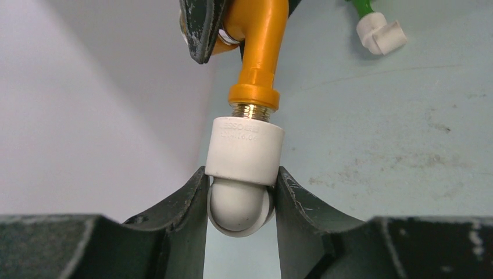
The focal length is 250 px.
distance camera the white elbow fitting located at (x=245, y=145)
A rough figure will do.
12cm from the camera.

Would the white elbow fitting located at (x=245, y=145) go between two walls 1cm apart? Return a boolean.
false

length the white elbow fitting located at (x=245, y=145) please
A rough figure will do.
Looks like 6cm.

